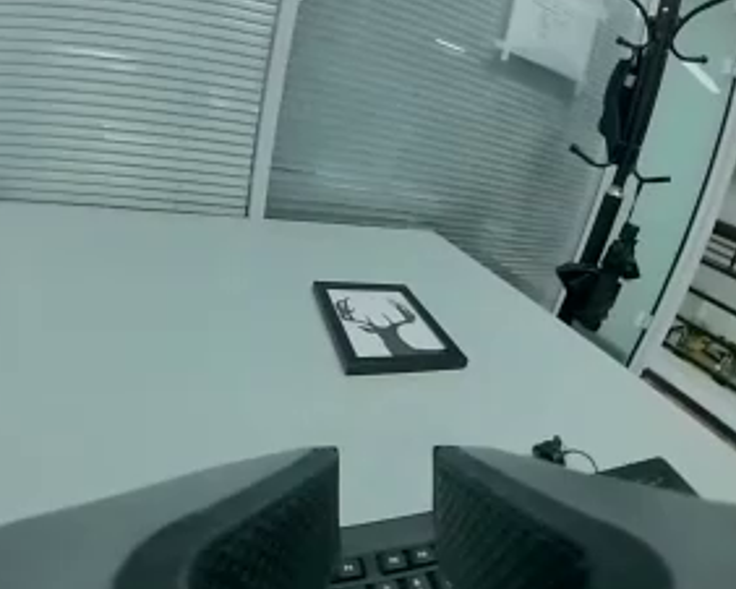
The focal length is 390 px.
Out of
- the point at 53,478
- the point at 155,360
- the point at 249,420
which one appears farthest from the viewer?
the point at 155,360

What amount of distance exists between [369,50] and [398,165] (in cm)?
27.3

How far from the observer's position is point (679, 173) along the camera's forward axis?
141.2 centimetres

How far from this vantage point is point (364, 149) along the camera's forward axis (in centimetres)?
84.5

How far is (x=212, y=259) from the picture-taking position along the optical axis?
593mm

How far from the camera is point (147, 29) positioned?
575 mm

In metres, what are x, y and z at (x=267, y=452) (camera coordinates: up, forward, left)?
(-0.128, 0.304, 0.081)

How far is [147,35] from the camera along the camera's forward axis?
0.579m

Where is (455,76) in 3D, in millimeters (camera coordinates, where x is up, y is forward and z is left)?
(517, 824, -208)

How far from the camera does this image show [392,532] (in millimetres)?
242

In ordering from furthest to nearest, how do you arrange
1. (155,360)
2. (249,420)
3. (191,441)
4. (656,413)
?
(656,413) > (155,360) > (249,420) > (191,441)

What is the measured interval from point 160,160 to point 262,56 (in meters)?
0.293

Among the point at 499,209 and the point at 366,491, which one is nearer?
the point at 366,491

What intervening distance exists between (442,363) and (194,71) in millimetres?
688

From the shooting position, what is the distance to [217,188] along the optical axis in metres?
0.772

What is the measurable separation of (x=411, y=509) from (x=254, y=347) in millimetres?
235

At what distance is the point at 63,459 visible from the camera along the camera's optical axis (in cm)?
24.1

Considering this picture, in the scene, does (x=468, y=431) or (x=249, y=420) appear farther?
(x=468, y=431)

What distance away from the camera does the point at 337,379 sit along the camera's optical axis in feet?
1.327

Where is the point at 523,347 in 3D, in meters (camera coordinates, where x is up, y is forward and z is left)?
(-0.079, 0.529, -0.219)

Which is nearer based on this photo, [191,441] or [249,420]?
[191,441]

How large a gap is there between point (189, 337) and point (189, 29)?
0.594 metres

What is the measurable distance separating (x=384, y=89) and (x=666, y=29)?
68.4 centimetres
